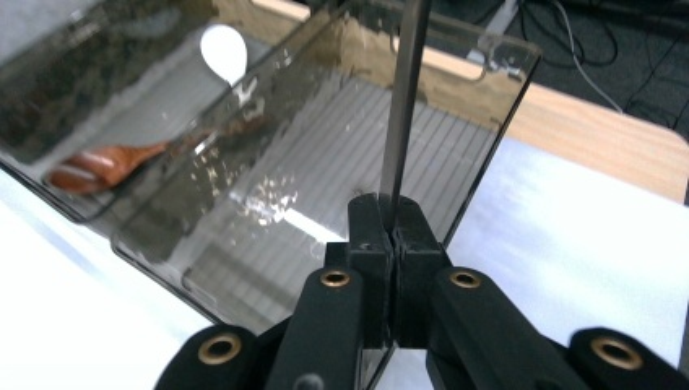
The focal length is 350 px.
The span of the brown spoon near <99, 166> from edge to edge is 0.035 metres.
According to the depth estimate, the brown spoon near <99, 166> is 0.281 metres from the camera.
